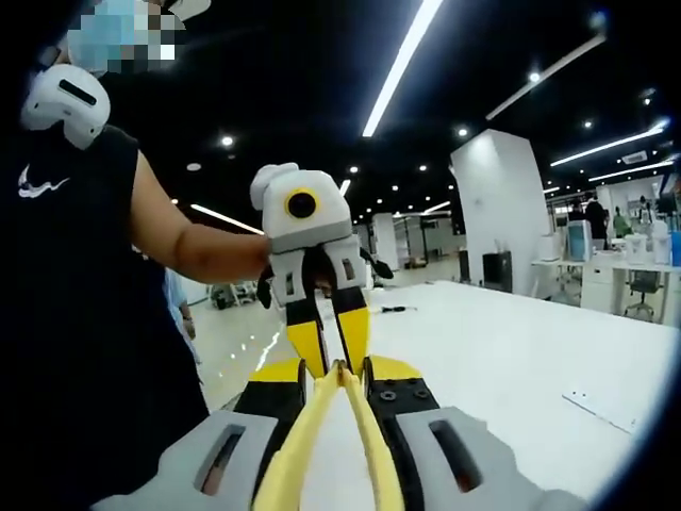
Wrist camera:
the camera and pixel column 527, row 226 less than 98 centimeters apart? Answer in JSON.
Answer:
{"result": false}
